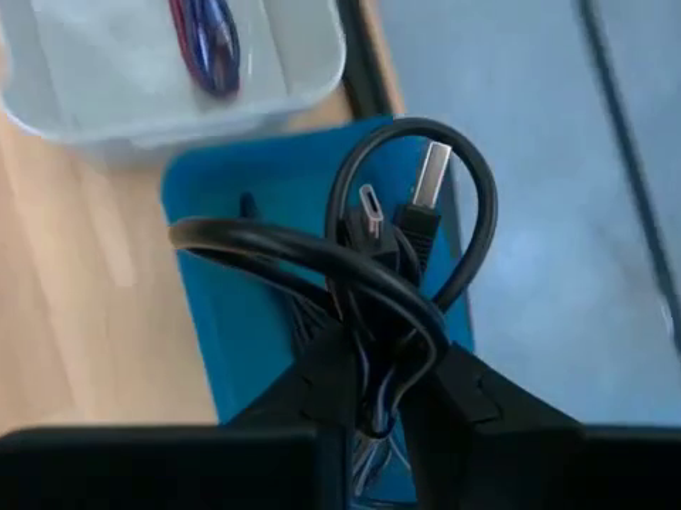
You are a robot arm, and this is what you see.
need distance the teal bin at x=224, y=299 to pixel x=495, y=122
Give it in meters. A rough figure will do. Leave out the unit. 1.24
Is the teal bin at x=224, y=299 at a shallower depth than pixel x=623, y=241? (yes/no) Yes
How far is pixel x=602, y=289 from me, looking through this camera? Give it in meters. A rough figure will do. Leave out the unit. 1.40
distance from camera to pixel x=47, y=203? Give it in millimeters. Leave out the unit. 236
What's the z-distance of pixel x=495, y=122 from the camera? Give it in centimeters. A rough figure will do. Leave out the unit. 132
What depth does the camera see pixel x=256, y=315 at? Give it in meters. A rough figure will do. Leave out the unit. 0.26
